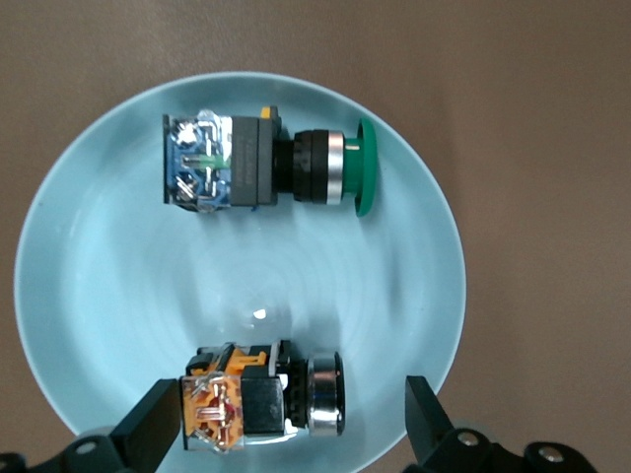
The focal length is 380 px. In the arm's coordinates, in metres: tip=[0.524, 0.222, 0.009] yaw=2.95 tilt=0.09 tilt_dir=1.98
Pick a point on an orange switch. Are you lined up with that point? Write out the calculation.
Orange switch: pixel (258, 398)
Spot straight below the gripper: (294, 385)
Gap right in the image: about -0.014 m
Gap up in the image: about 0.001 m
Image right, in the arm's axes = (cos(yaw), sin(yaw)) = (cos(2.95), sin(2.95)) = (-0.982, 0.190)
Image up, in the arm's axes = (-sin(yaw), cos(yaw)) = (-0.190, -0.982)
Move = gap right * image right + gap up * image up = -0.014 * (-0.982, 0.190) + 0.001 * (-0.190, -0.982) = (0.014, -0.004) m
New position = tip + move = (0.524, 0.222) + (0.014, -0.004) = (0.538, 0.218) m
Length of the move = sqrt(0.014^2 + (-0.004)^2) = 0.015 m
Lined up (within 0.02 m)? 0.015 < 0.02, so yes
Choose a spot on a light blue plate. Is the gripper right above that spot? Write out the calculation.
Light blue plate: pixel (89, 285)
Spot straight below the gripper: (294, 385)
Gap right in the image: about -0.091 m
Gap up in the image: about 0.042 m
Image right, in the arm's axes = (cos(yaw), sin(yaw)) = (cos(2.95), sin(2.95)) = (-0.982, 0.190)
Image up, in the arm's axes = (-sin(yaw), cos(yaw)) = (-0.190, -0.982)
Move = gap right * image right + gap up * image up = -0.091 * (-0.982, 0.190) + 0.042 * (-0.190, -0.982) = (0.081, -0.059) m
New position = tip + move = (0.524, 0.222) + (0.081, -0.059) = (0.605, 0.163) m
Length of the move = sqrt(0.081^2 + (-0.059)^2) = 0.100 m
Lined up (within 0.02 m)? 0.100 >= 0.02, so no
